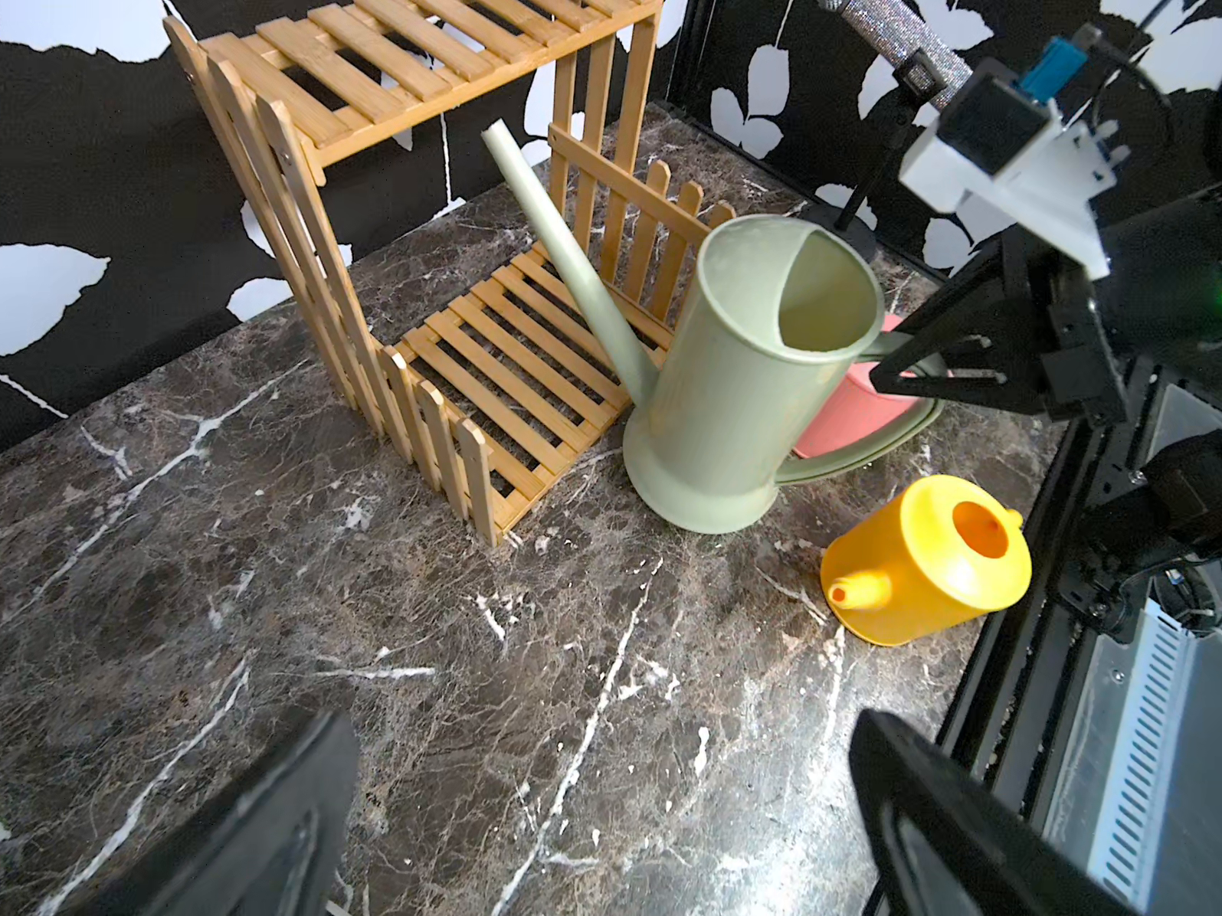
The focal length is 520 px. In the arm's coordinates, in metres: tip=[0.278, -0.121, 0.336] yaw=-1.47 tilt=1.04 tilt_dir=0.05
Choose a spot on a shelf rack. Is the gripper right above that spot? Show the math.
Shelf rack: at (388, 68)
Spot straight below the gripper: (558, 780)
Gap right in the image ~ -0.112 m
Gap up in the image ~ 0.299 m
Image right, in the arm's axes = (cos(yaw), sin(yaw)) = (cos(-1.47), sin(-1.47)) = (0.101, -0.995)
Image up, in the arm's axes = (-sin(yaw), cos(yaw)) = (0.995, 0.101)
Move = gap right * image right + gap up * image up = -0.112 * (0.101, -0.995) + 0.299 * (0.995, 0.101) = (0.286, 0.142) m
Target = tip + move = (0.278, -0.121) + (0.286, 0.142) = (0.564, 0.021) m
Length of the move = sqrt(0.286**2 + 0.142**2) = 0.319 m
Lined up (within 0.02 m)? 0.319 >= 0.02, so no
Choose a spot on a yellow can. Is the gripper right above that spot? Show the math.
Yellow can: at (928, 566)
Spot straight below the gripper: (558, 780)
Gap right in the image ~ 0.244 m
Gap up in the image ~ 0.115 m
Image right, in the arm's axes = (cos(yaw), sin(yaw)) = (cos(-1.47), sin(-1.47)) = (0.101, -0.995)
Image up, in the arm's axes = (-sin(yaw), cos(yaw)) = (0.995, 0.101)
Move = gap right * image right + gap up * image up = 0.244 * (0.101, -0.995) + 0.115 * (0.995, 0.101) = (0.139, -0.231) m
Target = tip + move = (0.278, -0.121) + (0.139, -0.231) = (0.417, -0.352) m
Length of the move = sqrt(0.139**2 + (-0.231)**2) = 0.270 m
Lined up (within 0.02 m)? 0.270 >= 0.02, so no
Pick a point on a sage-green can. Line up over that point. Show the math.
Sage-green can: at (738, 396)
Spot straight below the gripper: (558, 780)
Gap right in the image ~ 0.098 m
Gap up in the image ~ 0.186 m
Image right, in the arm's axes = (cos(yaw), sin(yaw)) = (cos(-1.47), sin(-1.47)) = (0.101, -0.995)
Image up, in the arm's axes = (-sin(yaw), cos(yaw)) = (0.995, 0.101)
Move = gap right * image right + gap up * image up = 0.098 * (0.101, -0.995) + 0.186 * (0.995, 0.101) = (0.195, -0.079) m
Target = tip + move = (0.278, -0.121) + (0.195, -0.079) = (0.473, -0.200) m
Length of the move = sqrt(0.195**2 + (-0.079)**2) = 0.210 m
Lined up before moving (within 0.02 m)? 0.210 >= 0.02, so no
